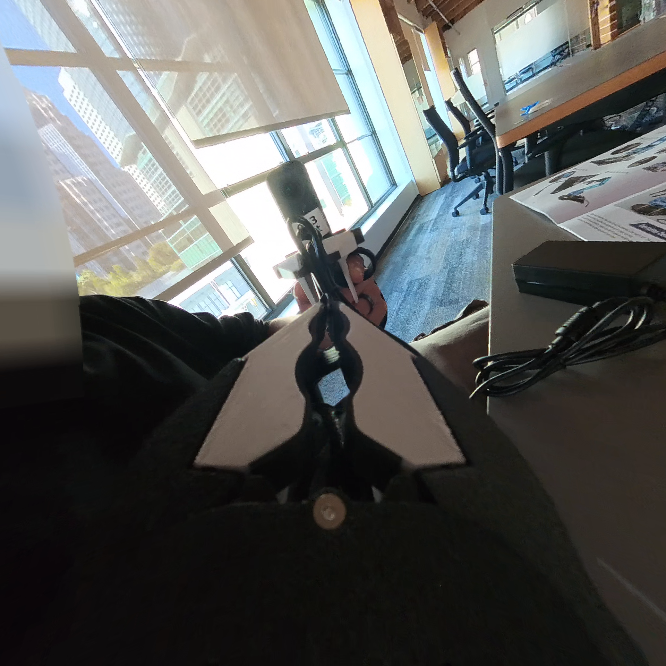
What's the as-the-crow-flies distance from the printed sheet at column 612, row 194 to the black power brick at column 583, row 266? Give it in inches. 8.5
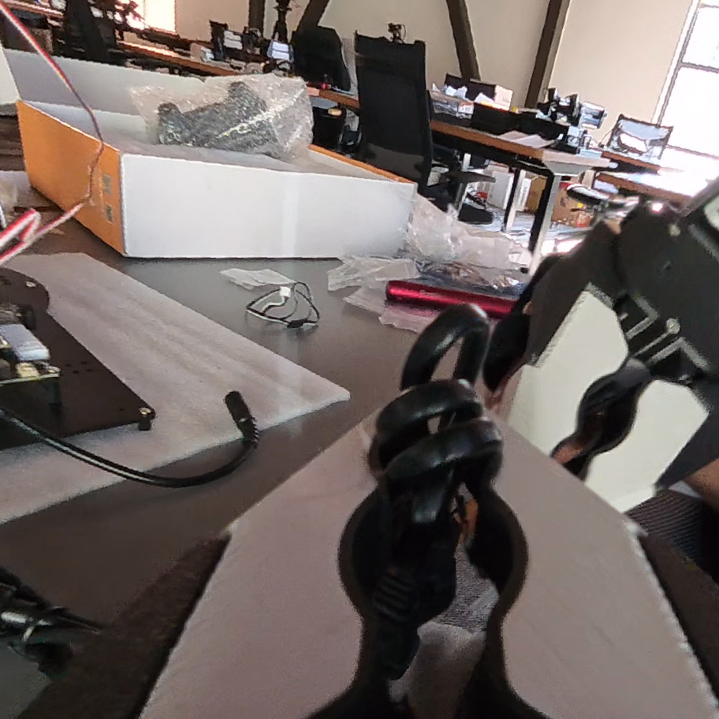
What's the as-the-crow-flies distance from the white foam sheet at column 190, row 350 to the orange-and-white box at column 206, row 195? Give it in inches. 9.5
